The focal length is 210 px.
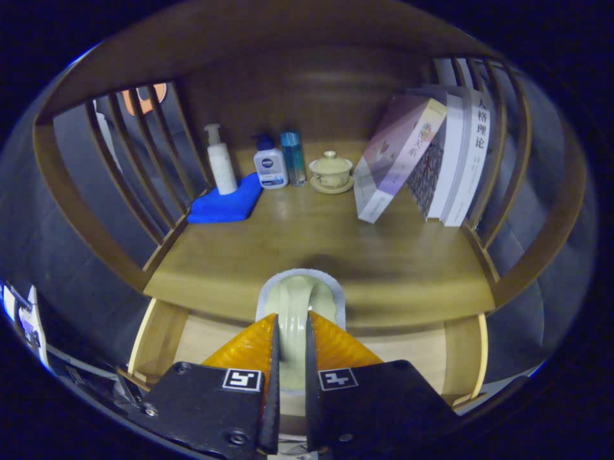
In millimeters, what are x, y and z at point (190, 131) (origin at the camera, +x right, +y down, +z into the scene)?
(-256, -259, 356)

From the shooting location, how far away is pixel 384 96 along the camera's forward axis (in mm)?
290

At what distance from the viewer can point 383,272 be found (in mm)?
245

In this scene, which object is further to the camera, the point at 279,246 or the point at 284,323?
the point at 279,246

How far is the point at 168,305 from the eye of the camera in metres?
0.279

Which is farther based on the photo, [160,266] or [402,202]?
[402,202]

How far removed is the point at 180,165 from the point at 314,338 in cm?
42.0

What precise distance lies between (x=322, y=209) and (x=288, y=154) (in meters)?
0.143

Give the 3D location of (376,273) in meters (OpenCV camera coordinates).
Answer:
(0.088, 0.063, 0.245)

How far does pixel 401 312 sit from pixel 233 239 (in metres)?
0.276

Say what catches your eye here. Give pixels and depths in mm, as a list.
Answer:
- open drawer [199,342]: 286 mm
- blue cloth [225,203]: 367 mm
- wooden countertop [391,255]: 264 mm
- blue cap [265,143]: 360 mm
- slim blue bottle [293,156]: 382 mm
- white pump bottle [220,165]: 387 mm

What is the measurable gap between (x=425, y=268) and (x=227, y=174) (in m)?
0.416

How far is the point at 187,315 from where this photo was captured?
1.065 feet

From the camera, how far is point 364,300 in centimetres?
21.7

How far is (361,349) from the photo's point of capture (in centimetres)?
8.6

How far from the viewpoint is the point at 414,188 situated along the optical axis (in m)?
0.357

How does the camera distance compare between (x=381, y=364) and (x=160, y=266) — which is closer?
(x=381, y=364)

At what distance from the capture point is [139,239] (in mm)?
838
